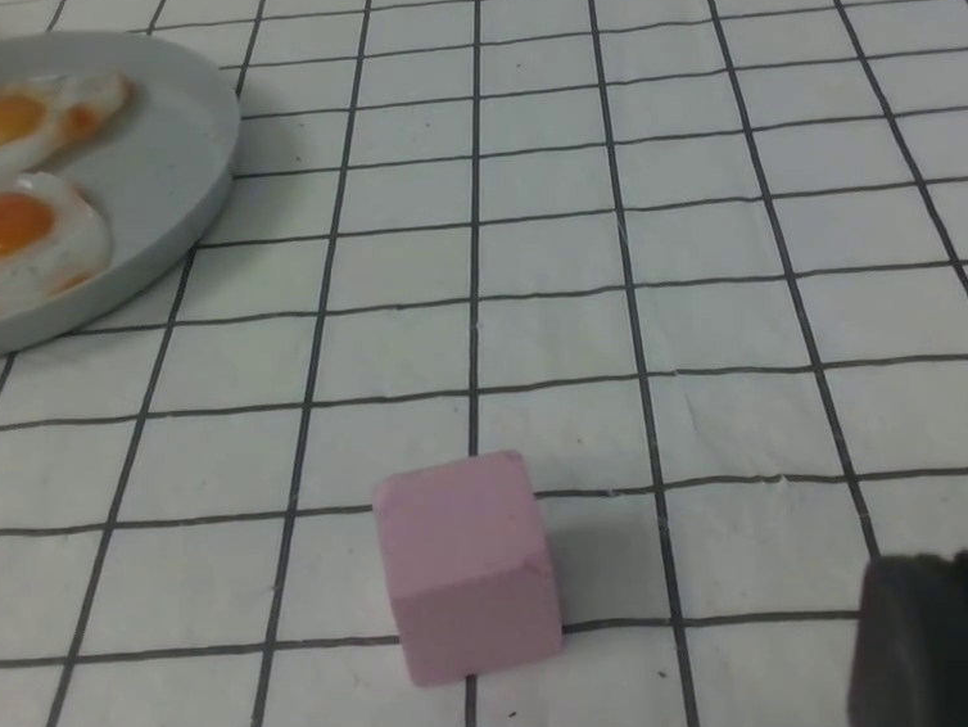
Planning a pinch grasp on the pink cube: how wide is it?
[A] 4 millimetres
[B] 9 millimetres
[C] 17 millimetres
[D] 34 millimetres
D
